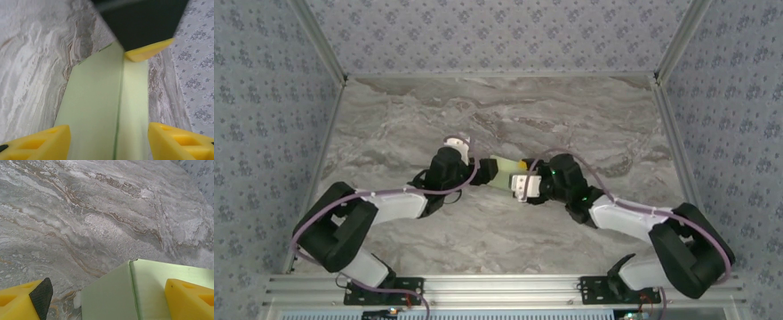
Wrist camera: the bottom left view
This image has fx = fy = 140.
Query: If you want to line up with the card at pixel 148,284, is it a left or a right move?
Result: Going by the photo, right.
